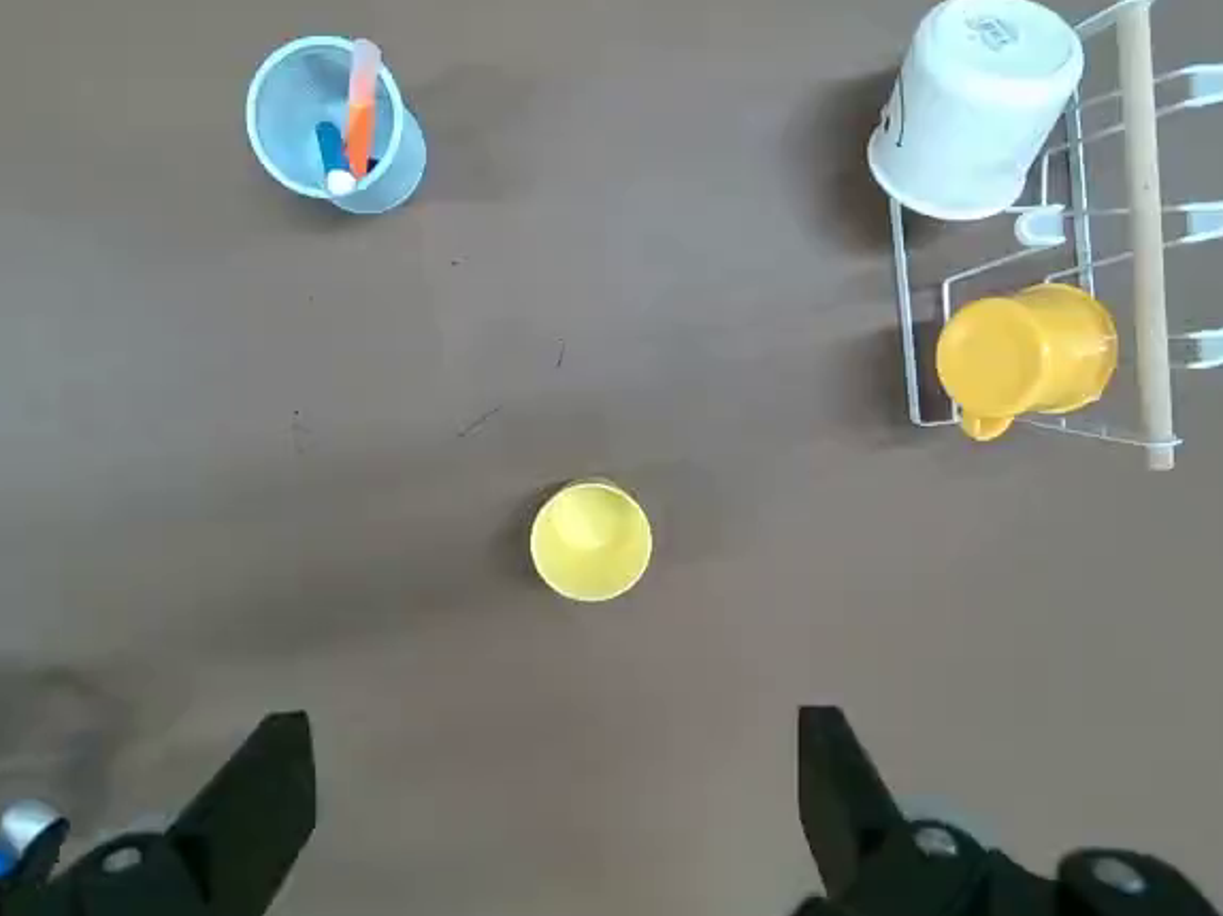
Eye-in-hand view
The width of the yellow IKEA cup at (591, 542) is 8.0 cm.
